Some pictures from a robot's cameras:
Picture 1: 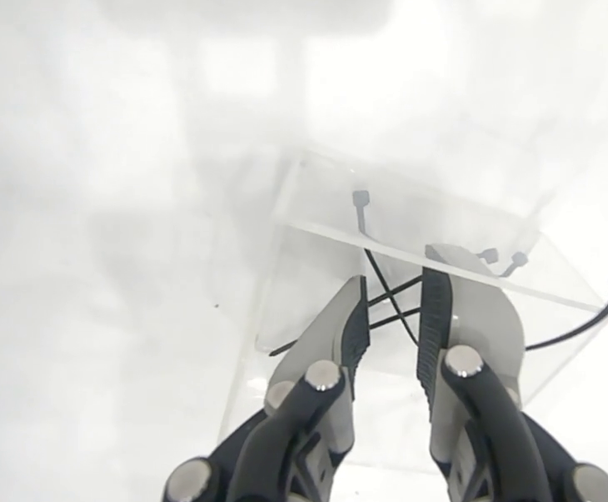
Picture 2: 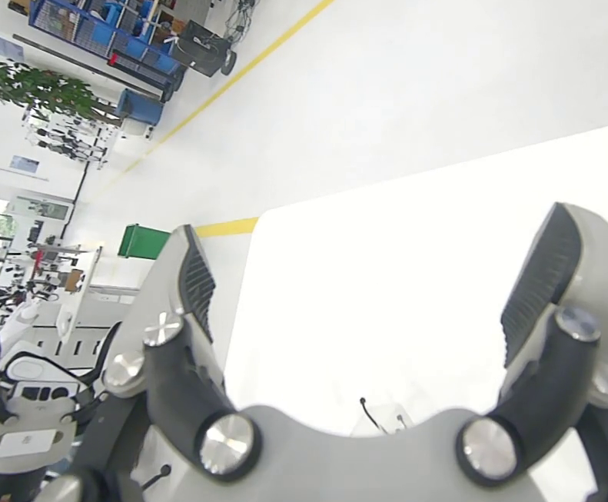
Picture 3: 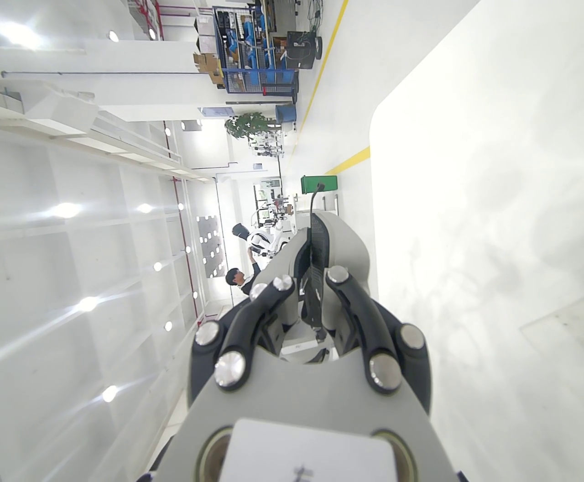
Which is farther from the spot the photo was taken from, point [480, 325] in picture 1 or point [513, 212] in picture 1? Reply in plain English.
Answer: It would be point [513, 212] in picture 1.
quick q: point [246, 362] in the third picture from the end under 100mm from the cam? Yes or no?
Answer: No.
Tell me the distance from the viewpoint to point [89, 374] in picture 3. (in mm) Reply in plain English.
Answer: 3824mm, roughly.
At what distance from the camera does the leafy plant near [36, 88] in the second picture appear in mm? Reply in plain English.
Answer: Looks like 4660mm.
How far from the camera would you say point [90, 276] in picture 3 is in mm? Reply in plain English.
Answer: 4099mm from the camera.
